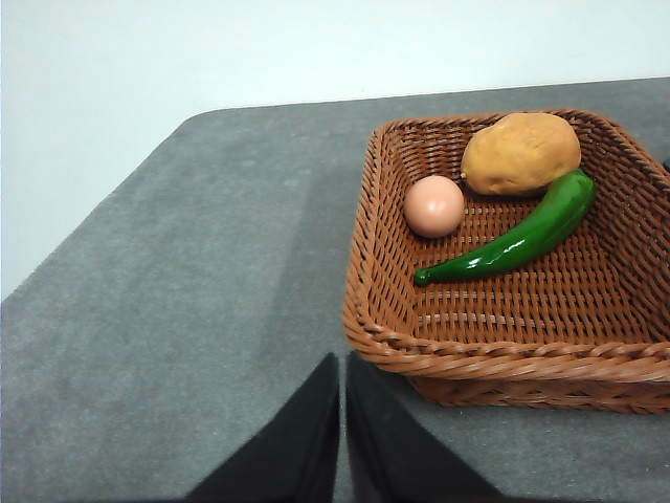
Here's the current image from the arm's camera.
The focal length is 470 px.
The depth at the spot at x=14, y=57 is 68.8 centimeters.
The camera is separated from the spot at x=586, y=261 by 32.0 centimeters.
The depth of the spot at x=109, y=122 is 73.7 centimeters.
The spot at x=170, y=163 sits 56.1 centimeters from the camera.
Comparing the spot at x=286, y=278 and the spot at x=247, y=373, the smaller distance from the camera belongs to the spot at x=247, y=373.
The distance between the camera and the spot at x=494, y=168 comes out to 35.9 centimeters.
